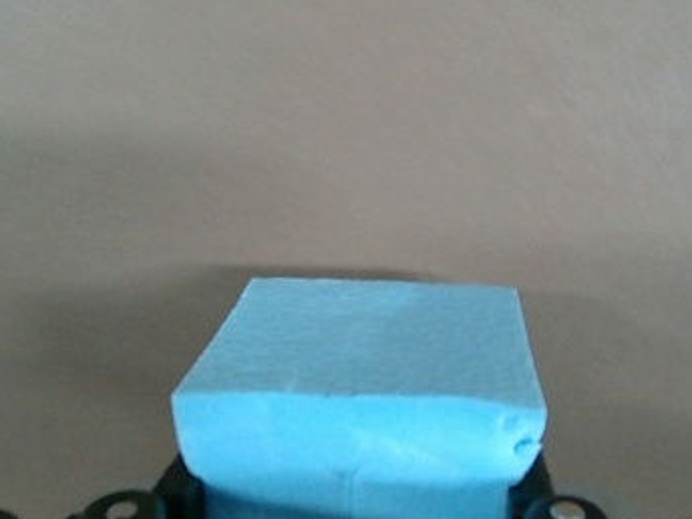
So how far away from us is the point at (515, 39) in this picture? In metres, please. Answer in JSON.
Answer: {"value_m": 0.195}
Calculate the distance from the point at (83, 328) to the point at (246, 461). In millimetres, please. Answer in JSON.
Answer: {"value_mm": 92}
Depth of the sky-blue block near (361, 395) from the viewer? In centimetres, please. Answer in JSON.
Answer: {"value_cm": 12.5}
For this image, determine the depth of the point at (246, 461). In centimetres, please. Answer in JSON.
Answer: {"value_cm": 13.0}
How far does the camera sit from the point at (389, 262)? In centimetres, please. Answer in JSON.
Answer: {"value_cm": 20.4}
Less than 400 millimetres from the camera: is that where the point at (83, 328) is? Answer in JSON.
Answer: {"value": true}
